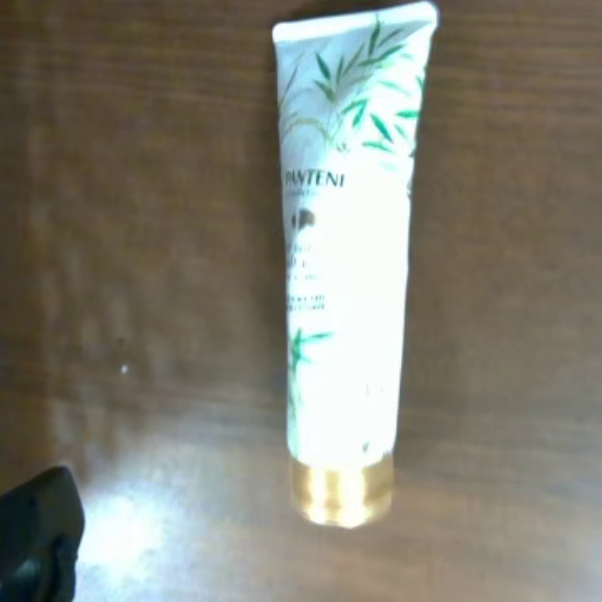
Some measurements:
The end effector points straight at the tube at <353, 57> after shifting 0 millimeters right and 65 millimeters up.
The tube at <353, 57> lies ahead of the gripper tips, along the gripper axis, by 160 millimeters.
